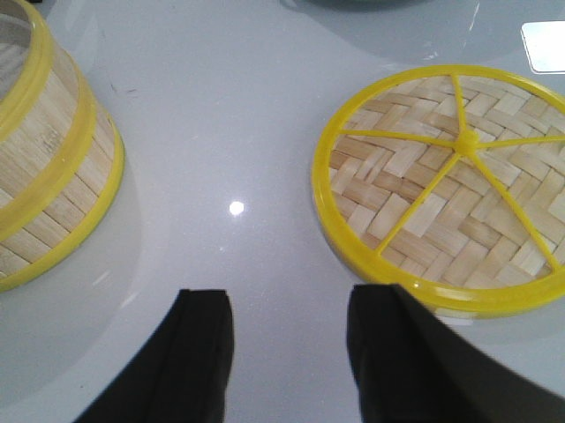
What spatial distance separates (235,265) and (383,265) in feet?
0.362

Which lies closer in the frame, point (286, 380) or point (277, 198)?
point (286, 380)

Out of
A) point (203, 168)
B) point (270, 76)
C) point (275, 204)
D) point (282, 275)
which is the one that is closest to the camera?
point (282, 275)

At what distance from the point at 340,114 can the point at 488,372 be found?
31.8 cm

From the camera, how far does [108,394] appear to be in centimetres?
7.4

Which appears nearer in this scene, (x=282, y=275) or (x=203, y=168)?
(x=282, y=275)

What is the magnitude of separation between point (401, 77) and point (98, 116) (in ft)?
0.855

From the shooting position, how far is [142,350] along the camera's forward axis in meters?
0.086

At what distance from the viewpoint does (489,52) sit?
415 millimetres

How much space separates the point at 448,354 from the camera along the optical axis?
0.257 ft

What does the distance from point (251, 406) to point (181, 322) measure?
21.2 centimetres

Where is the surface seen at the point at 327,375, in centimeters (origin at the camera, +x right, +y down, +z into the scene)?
(3.1, 11.3, 28.3)

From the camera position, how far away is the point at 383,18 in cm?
45.7

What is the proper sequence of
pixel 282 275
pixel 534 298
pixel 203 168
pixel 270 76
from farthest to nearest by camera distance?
1. pixel 270 76
2. pixel 203 168
3. pixel 282 275
4. pixel 534 298

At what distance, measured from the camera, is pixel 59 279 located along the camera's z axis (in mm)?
343

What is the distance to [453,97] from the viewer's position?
351 mm

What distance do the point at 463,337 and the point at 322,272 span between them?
101 millimetres

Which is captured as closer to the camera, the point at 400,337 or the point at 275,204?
the point at 400,337

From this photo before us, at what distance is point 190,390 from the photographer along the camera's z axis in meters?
0.074

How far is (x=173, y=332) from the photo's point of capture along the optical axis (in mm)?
91

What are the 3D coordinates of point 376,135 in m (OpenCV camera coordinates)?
(0.076, -0.052, 0.343)

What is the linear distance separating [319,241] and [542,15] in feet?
1.079

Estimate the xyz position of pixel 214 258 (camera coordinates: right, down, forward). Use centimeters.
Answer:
(-5.0, 4.4, 33.6)
